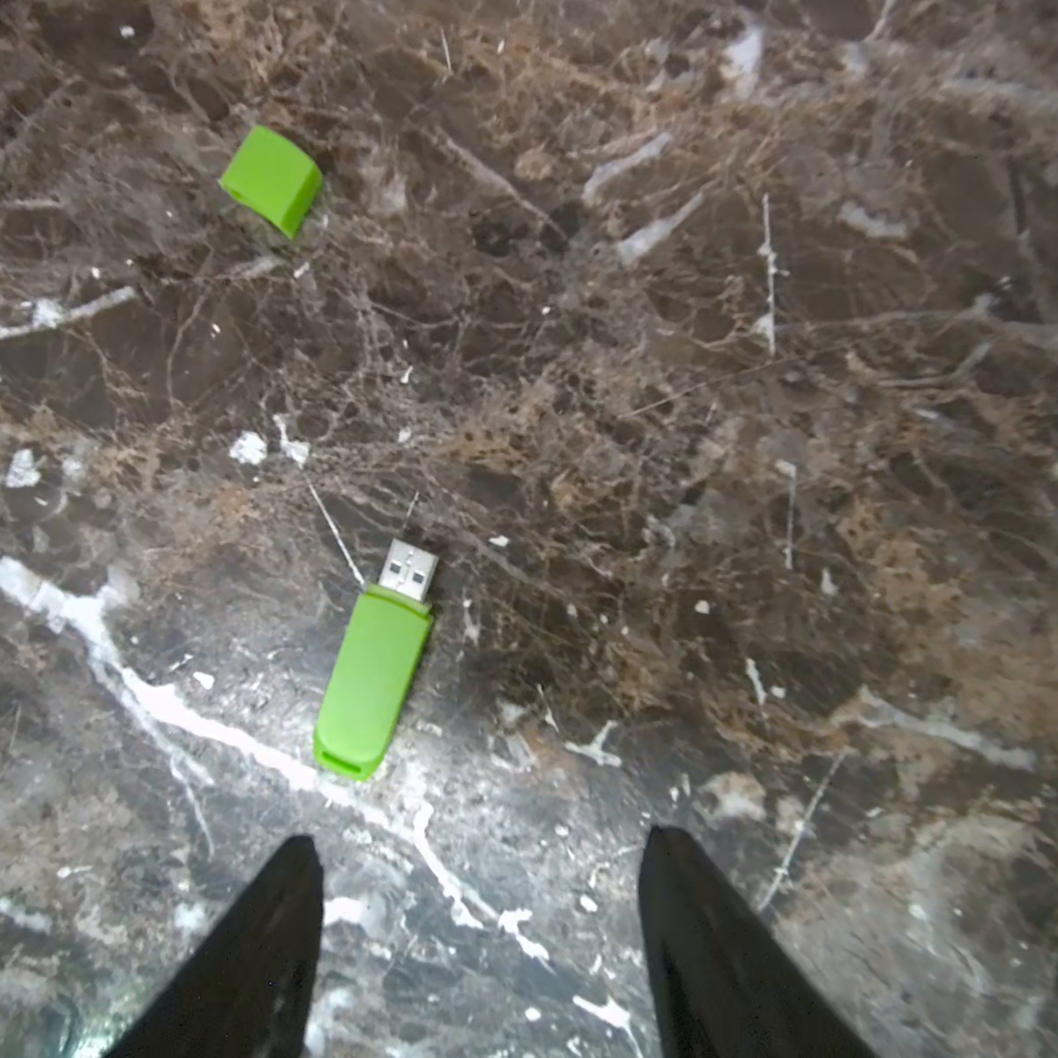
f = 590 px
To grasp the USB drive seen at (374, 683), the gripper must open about 0.018 m.
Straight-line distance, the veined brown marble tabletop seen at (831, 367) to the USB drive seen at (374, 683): 0.129 m.
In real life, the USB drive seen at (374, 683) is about 0.055 m long.
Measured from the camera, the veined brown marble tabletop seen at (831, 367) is 0.140 m away.
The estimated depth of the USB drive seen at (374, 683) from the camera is 0.143 m.
